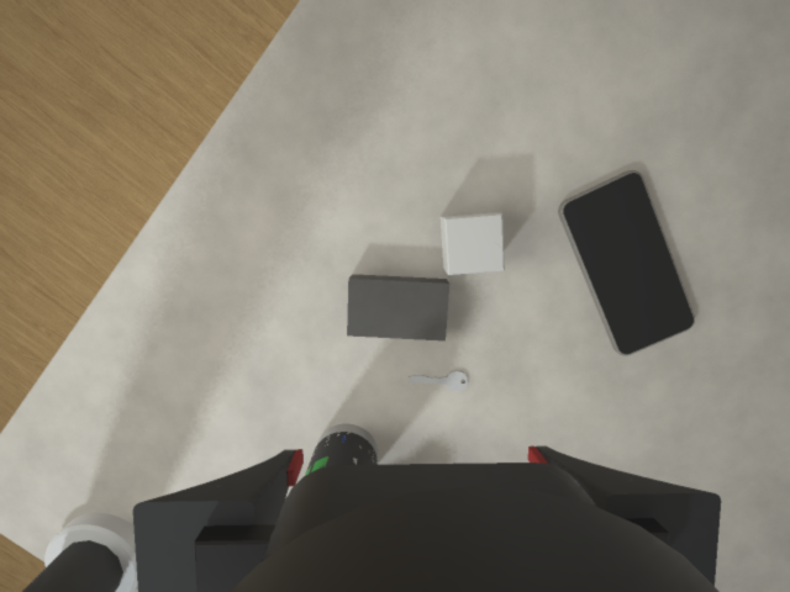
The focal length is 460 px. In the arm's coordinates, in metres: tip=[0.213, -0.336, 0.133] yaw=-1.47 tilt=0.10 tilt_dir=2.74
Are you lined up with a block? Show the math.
Block: pixel (398, 307)
Spot straight below the gripper: (409, 302)
Error right in the picture ≈ -0.009 m
Error up in the picture ≈ -0.004 m
Picture right, in the arm's axes = (cos(yaw), sin(yaw)) = (cos(-1.47), sin(-1.47)) = (0.101, -0.995)
Picture up, in the arm's axes = (-sin(yaw), cos(yaw)) = (0.995, 0.101)
Move = error right × picture right + error up × picture up = -0.009 × (0.101, -0.995) + (-0.004) × (0.995, 0.101) = (-0.005, 0.009) m
Goal = tip + move = (0.213, -0.336) + (-0.005, 0.009) = (0.208, -0.327) m
Distance to move = √((-0.005)² + 0.009²) = 0.010 m
Lined up (within 0.02 m)? 0.010 < 0.02, so yes
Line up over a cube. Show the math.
Cube: pixel (473, 243)
Spot straight below the gripper: (409, 302)
Error right in the picture ≈ 0.047 m
Error up in the picture ≈ 0.049 m
Picture right, in the arm's axes = (cos(yaw), sin(yaw)) = (cos(-1.47), sin(-1.47)) = (0.101, -0.995)
Picture up, in the arm's axes = (-sin(yaw), cos(yaw)) = (0.995, 0.101)
Move = error right × picture right + error up × picture up = 0.047 × (0.101, -0.995) + 0.049 × (0.995, 0.101) = (0.054, -0.042) m
Goal = tip + move = (0.213, -0.336) + (0.054, -0.042) = (0.267, -0.378) m
Distance to move = √(0.054² + (-0.042)²) = 0.068 m
Lined up before the move (within 0.02 m)? 0.068 ≥ 0.02, so no
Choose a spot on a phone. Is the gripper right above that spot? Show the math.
Phone: pixel (627, 263)
Spot straight below the gripper: (409, 302)
Error right in the picture ≈ 0.179 m
Error up in the picture ≈ 0.030 m
Picture right, in the arm's axes = (cos(yaw), sin(yaw)) = (cos(-1.47), sin(-1.47)) = (0.101, -0.995)
Picture up, in the arm's axes = (-sin(yaw), cos(yaw)) = (0.995, 0.101)
Move = error right × picture right + error up × picture up = 0.179 × (0.101, -0.995) + 0.030 × (0.995, 0.101) = (0.048, -0.175) m
Goal = tip + move = (0.213, -0.336) + (0.048, -0.175) = (0.261, -0.511) m
Distance to move = √(0.048² + (-0.175)²) = 0.181 m
Lined up (within 0.02 m)? 0.181 ≥ 0.02, so no
